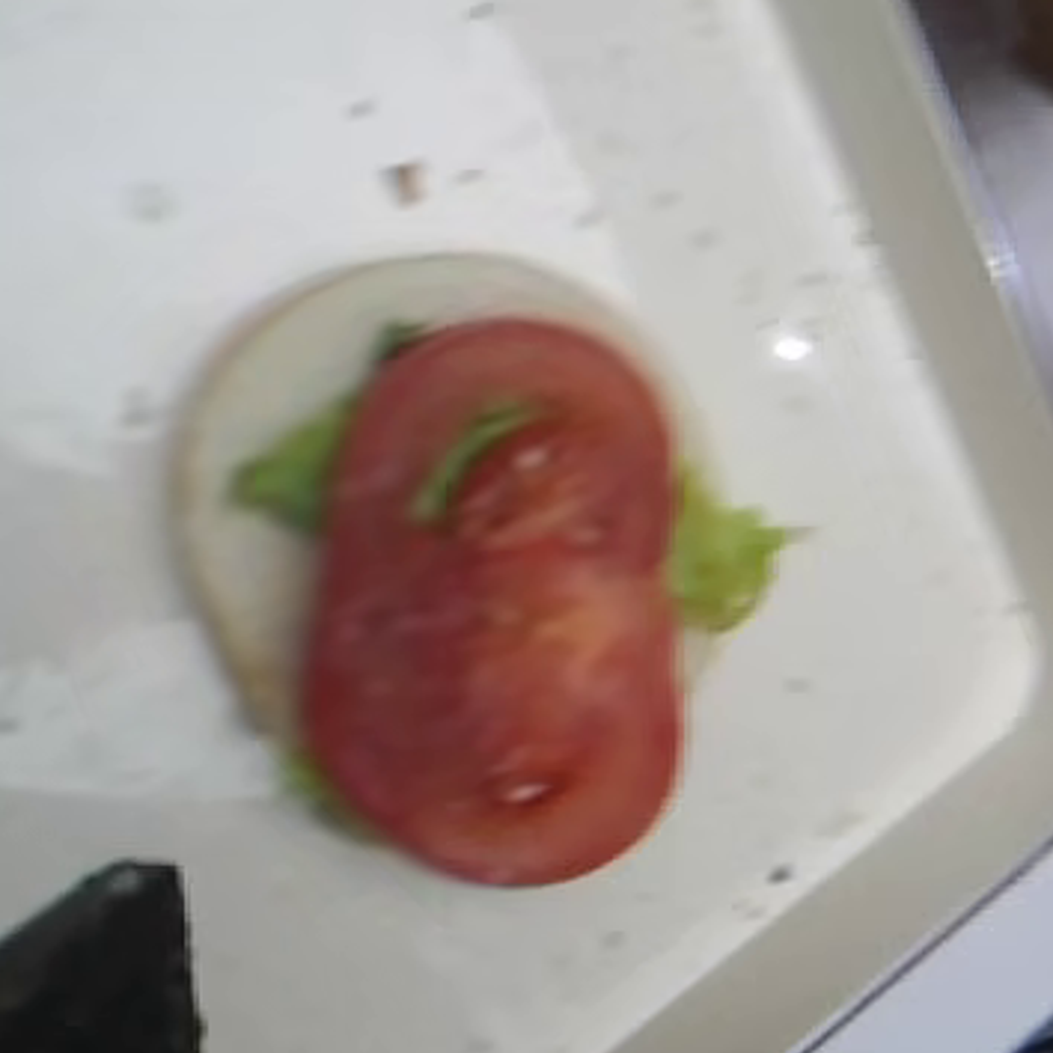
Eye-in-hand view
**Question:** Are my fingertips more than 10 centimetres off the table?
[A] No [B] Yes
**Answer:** [B]

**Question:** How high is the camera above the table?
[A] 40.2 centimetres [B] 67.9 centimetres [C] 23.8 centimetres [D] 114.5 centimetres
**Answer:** [C]

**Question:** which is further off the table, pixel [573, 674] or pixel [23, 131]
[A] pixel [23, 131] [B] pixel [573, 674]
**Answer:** [B]

